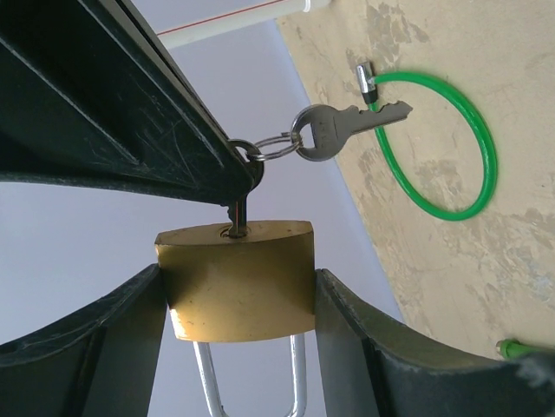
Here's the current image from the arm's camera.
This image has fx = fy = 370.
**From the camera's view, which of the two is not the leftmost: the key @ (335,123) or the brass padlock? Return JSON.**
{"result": "the key"}

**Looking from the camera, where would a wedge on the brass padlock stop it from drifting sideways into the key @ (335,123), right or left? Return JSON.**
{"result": "right"}

